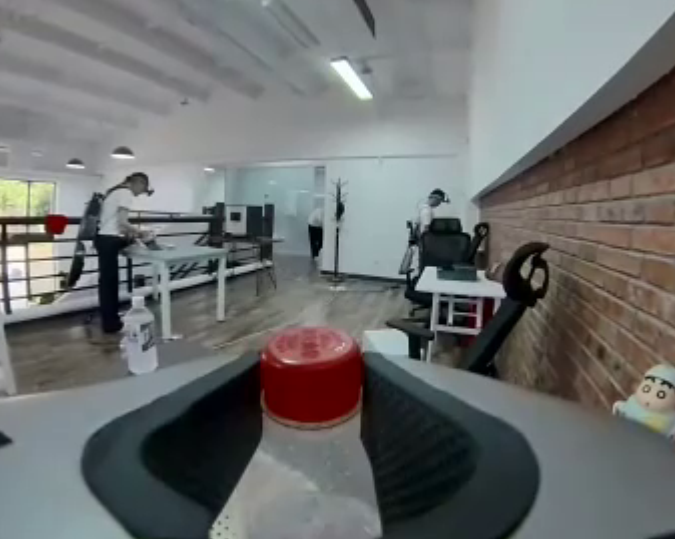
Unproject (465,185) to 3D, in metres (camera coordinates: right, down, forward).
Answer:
(2.055, -1.270, 4.480)

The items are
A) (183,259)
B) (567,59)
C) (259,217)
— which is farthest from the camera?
(259,217)

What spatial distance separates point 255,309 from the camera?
3625 millimetres

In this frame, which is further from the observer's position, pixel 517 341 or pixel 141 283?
pixel 141 283

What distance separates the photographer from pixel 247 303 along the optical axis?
382.5 centimetres

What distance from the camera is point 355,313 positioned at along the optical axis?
11.984 ft

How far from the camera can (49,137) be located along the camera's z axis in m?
3.920

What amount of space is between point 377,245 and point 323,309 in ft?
6.155

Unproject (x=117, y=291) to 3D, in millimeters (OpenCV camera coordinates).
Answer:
(-2034, 284, 2434)

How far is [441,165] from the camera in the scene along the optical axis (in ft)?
14.927

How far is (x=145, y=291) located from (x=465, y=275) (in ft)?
12.069

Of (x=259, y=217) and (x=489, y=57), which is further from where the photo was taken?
(x=259, y=217)

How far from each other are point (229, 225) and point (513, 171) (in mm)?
3725

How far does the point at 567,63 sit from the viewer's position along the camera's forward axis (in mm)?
522

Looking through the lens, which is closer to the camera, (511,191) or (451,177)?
(511,191)

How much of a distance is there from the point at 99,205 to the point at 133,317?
231.4cm

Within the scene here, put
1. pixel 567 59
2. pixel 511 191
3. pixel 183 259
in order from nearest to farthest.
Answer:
1. pixel 567 59
2. pixel 511 191
3. pixel 183 259

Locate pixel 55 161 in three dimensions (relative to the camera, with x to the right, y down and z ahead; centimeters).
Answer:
(-538.6, -181.1, 407.6)

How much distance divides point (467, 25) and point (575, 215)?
9.138ft

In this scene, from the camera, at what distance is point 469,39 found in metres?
2.610

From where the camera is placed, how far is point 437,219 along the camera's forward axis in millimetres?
3200

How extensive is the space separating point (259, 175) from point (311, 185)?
106.6cm

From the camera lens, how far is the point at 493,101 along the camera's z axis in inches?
66.57
